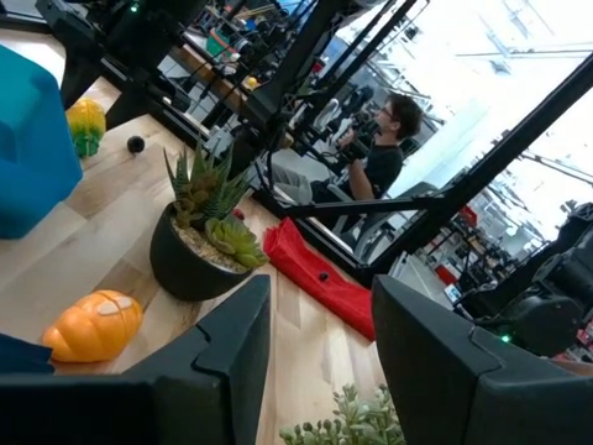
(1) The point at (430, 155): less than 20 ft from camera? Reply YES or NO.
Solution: YES
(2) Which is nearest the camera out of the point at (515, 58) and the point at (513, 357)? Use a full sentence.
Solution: Depth-wise, of the point at (515, 58) and the point at (513, 357), the nearer is the point at (513, 357).
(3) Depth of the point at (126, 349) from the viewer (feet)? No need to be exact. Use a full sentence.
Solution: The point at (126, 349) is at a depth of 1 ft.
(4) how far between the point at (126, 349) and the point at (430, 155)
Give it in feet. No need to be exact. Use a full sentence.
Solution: Going straight from the point at (126, 349) to the point at (430, 155) covers 14 ft.
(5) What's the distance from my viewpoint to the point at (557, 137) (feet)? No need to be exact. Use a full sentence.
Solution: From the lens, the point at (557, 137) is about 13 ft away.
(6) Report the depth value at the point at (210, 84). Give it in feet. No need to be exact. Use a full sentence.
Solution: From where the picture was taken, the point at (210, 84) is about 6 ft away.
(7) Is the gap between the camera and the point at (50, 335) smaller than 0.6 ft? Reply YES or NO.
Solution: NO
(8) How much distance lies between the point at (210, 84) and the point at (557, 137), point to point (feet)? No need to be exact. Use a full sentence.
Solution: The distance separating the point at (210, 84) and the point at (557, 137) is roughly 12 ft.
